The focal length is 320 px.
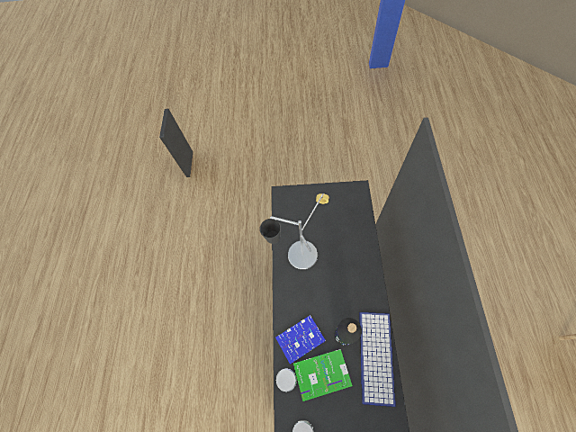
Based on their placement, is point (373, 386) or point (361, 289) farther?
point (361, 289)

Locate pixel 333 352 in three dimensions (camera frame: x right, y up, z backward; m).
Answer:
(0.195, -0.584, -1.354)

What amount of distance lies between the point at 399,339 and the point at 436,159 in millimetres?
1146

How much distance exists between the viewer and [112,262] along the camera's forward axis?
250.7 centimetres

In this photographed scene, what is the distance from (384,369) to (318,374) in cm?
27.7

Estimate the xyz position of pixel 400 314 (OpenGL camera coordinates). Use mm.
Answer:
(640, -559, -1792)

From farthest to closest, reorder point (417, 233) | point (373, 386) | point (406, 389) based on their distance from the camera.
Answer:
point (406, 389) > point (417, 233) > point (373, 386)

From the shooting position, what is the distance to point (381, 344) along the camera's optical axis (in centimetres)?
135.2

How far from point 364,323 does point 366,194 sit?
0.66 m

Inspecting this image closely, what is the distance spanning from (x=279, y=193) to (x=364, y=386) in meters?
0.99

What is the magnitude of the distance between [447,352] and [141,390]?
75.98 inches

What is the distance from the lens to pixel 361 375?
51.96 inches

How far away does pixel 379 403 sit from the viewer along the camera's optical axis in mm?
1264

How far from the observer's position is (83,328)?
7.553 feet

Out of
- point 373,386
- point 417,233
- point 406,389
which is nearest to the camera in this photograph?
point 373,386

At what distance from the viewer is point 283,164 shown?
278.7 centimetres

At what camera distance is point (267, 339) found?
2.18 meters

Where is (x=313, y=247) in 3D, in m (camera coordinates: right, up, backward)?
(0.127, -0.153, -1.562)

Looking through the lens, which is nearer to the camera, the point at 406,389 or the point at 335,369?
the point at 335,369

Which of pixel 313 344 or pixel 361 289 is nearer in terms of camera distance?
pixel 313 344

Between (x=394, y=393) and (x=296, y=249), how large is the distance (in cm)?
73.2

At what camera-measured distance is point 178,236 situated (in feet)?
8.41

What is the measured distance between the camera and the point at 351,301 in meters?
1.45
